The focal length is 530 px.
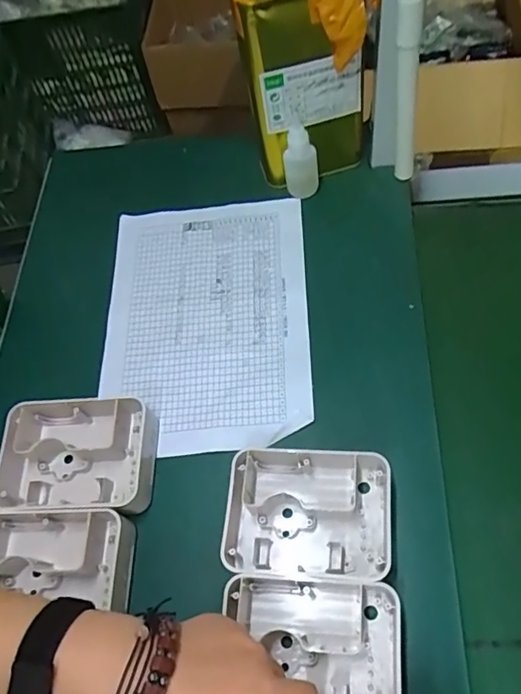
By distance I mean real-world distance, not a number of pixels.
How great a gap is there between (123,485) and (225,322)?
18.7 centimetres

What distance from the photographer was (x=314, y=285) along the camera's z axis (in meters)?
0.561

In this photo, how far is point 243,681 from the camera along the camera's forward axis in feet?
1.009

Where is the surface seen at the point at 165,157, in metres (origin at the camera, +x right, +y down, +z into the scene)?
(-0.130, -0.261, 0.768)

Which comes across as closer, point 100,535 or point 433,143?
point 100,535

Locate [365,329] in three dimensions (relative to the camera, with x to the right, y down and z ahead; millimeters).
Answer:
(107, -17, 538)

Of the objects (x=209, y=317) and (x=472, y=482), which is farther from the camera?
(x=209, y=317)

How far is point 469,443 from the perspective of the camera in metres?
0.454

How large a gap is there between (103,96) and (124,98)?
68 mm

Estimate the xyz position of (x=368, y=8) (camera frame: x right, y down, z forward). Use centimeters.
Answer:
(9.6, -29.8, 48.8)

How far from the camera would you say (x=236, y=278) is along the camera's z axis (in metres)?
0.570

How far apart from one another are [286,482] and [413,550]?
0.118m

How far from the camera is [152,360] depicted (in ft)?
1.775

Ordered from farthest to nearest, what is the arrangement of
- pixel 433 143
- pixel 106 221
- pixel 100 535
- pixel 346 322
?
pixel 433 143
pixel 106 221
pixel 346 322
pixel 100 535

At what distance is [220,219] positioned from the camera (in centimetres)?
61.2

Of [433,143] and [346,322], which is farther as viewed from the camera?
[433,143]

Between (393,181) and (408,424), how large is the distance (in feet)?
0.921

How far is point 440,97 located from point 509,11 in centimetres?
28.0

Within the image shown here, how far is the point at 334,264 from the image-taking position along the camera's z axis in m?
0.570

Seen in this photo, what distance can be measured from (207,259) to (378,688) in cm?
43.1

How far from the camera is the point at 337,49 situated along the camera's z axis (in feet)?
1.603

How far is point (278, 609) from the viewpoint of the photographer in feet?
1.349

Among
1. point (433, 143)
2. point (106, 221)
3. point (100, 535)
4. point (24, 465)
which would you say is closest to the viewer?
point (100, 535)
